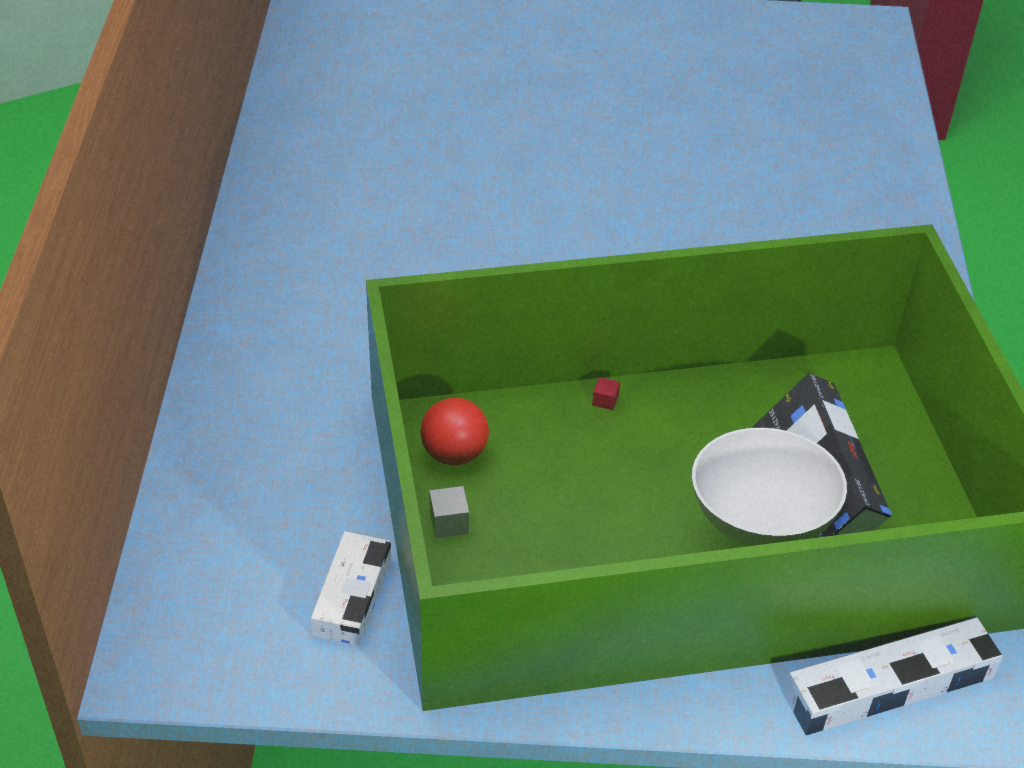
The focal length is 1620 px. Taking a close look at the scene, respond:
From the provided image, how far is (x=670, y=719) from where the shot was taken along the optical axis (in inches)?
58.11

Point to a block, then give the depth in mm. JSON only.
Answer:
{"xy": [449, 512], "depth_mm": 1591}

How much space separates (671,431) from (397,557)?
0.331m

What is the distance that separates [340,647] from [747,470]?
0.437 metres

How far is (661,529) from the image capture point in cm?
162.7

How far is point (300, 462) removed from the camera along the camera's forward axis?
1679 millimetres

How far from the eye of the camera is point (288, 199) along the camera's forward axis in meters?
1.974

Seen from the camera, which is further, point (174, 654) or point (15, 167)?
point (15, 167)

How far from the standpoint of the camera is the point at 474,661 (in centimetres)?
143.2

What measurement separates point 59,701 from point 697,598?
0.568 m

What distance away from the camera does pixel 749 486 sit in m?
1.608

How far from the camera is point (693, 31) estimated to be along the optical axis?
7.382ft

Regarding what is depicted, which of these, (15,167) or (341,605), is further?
(15,167)

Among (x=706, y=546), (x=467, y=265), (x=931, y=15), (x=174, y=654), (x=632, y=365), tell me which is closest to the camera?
(x=174, y=654)

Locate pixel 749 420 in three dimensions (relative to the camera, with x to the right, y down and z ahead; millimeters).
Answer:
(254, 39, 1734)

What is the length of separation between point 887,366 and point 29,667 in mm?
1484

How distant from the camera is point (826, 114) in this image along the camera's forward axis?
2124 millimetres

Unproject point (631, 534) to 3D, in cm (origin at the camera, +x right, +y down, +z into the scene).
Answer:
(12.0, 15.1, 162.1)
